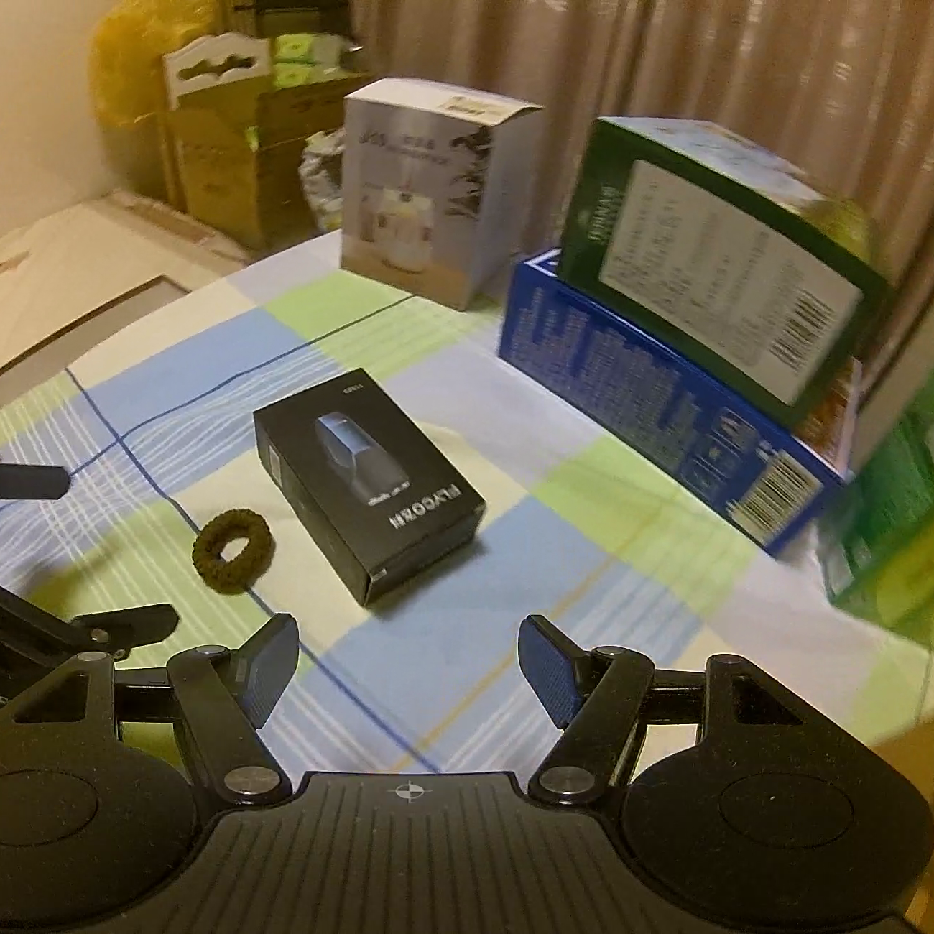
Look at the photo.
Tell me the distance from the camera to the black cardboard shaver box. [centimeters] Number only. 28.3
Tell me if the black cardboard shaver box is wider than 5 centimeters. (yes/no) Yes.
